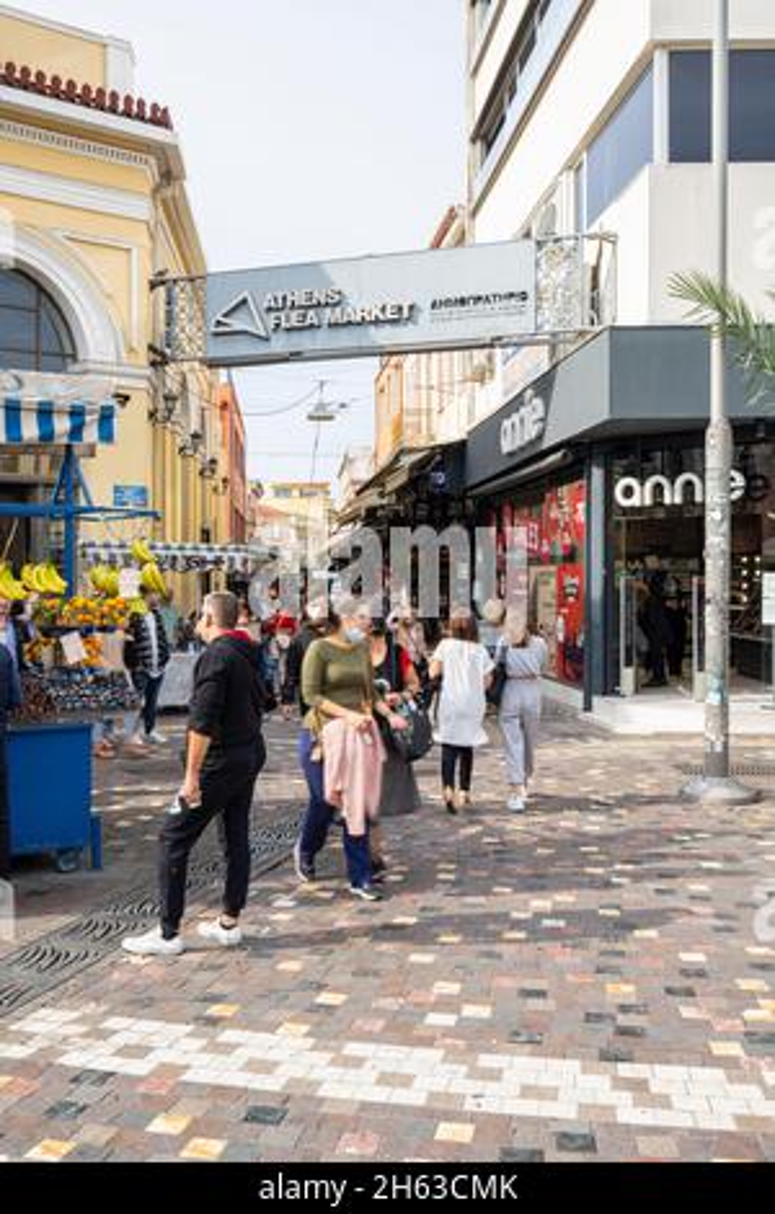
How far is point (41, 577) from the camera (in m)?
8.156
